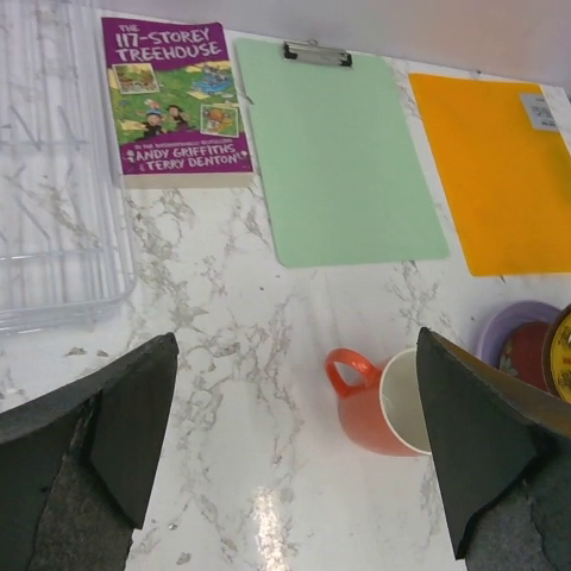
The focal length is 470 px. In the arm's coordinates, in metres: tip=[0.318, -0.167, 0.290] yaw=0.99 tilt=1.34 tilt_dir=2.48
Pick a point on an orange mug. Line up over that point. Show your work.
Orange mug: at (380, 409)
Where the gripper would land: (190, 447)
Offset right in the picture: about 0.125 m
Offset up in the picture: about 0.021 m
Picture right, in the arm's axes = (cos(yaw), sin(yaw)) = (cos(0.99), sin(0.99)) = (0.549, 0.836)
Picture up, in the arm's axes = (-sin(yaw), cos(yaw)) = (-0.836, 0.549)
Move = offset right * picture right + offset up * picture up = 0.125 * (0.549, 0.836) + 0.021 * (-0.836, 0.549) = (0.051, 0.116) m
Target = tip + move = (0.318, -0.167) + (0.051, 0.116) = (0.369, -0.051) m
Distance to move = sqrt(0.051^2 + 0.116^2) = 0.127 m
Already lined up (within 0.02 m)? 0.127 >= 0.02, so no
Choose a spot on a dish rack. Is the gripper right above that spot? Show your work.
Dish rack: at (23, 234)
Where the gripper would land: (190, 447)
Offset right in the picture: about -0.162 m
Offset up in the picture: about 0.169 m
Picture right, in the arm's axes = (cos(yaw), sin(yaw)) = (cos(0.99), sin(0.99)) = (0.549, 0.836)
Picture up, in the arm's axes = (-sin(yaw), cos(yaw)) = (-0.836, 0.549)
Move = offset right * picture right + offset up * picture up = -0.162 * (0.549, 0.836) + 0.169 * (-0.836, 0.549) = (-0.230, -0.043) m
Target = tip + move = (0.318, -0.167) + (-0.230, -0.043) = (0.088, -0.210) m
Distance to move = sqrt((-0.230)^2 + (-0.043)^2) = 0.234 m
Lined up (within 0.02 m)? 0.234 >= 0.02, so no
